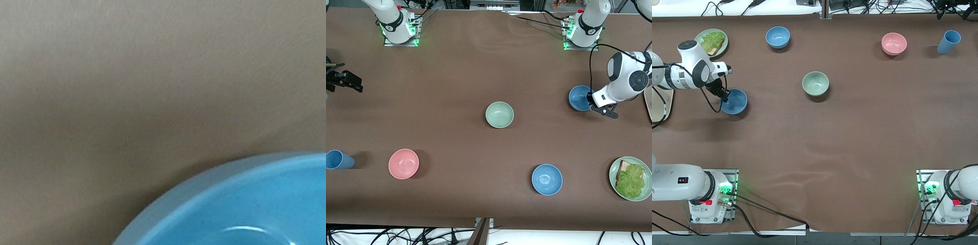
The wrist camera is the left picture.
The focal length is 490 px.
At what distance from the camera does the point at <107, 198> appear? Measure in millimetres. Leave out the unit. 165
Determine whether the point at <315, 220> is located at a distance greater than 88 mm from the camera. Yep.
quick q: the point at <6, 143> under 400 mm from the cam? Yep.
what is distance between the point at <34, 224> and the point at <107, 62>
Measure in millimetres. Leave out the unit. 60
